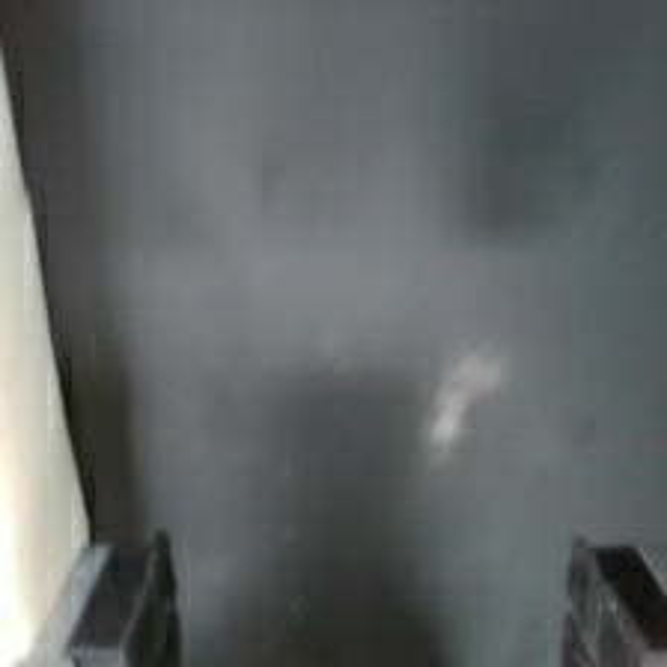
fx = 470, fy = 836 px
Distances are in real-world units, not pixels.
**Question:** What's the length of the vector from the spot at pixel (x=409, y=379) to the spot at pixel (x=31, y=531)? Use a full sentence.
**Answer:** A straight line from the spot at pixel (x=409, y=379) to the spot at pixel (x=31, y=531) would be 8.9 centimetres long.

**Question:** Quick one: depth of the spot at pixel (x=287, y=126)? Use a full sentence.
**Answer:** Looking through the camera, the spot at pixel (x=287, y=126) is about 9.8 centimetres away.

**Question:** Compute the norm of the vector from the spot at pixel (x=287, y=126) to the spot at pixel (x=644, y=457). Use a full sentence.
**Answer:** The straight-line distance between the spot at pixel (x=287, y=126) and the spot at pixel (x=644, y=457) is 10.5 centimetres.

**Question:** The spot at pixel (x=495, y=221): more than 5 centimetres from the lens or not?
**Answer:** yes

